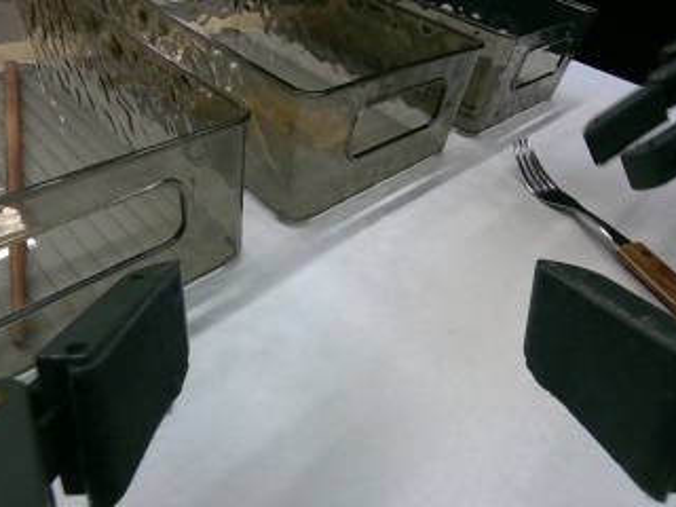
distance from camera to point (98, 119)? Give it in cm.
around 28.8 centimetres

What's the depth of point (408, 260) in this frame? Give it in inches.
around 9.7 inches

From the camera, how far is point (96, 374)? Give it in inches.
around 2.4 inches

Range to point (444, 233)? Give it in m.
around 0.267 metres

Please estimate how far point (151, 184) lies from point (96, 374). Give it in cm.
around 10.8 centimetres

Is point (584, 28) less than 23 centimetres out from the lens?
no

